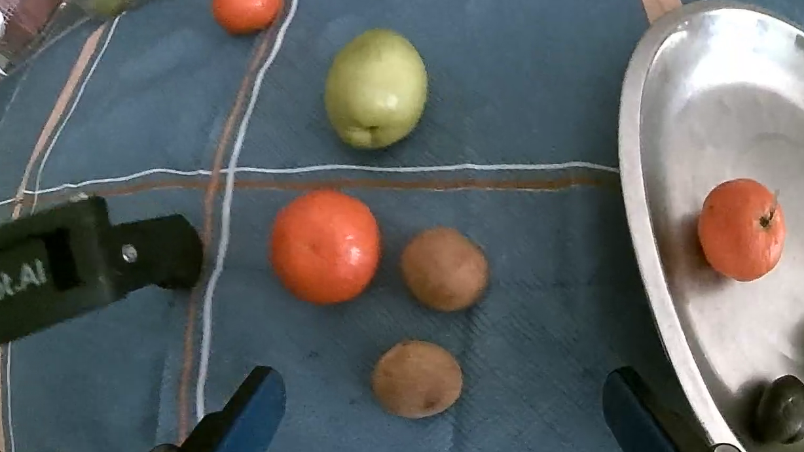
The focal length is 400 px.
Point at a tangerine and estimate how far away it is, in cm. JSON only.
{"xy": [325, 250], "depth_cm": 11.1}
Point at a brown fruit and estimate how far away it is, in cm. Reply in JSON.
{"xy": [416, 380], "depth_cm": 10.8}
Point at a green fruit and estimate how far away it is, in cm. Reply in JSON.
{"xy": [376, 79], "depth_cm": 12.2}
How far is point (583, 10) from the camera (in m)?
0.158
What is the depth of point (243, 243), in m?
0.142
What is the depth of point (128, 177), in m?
0.158
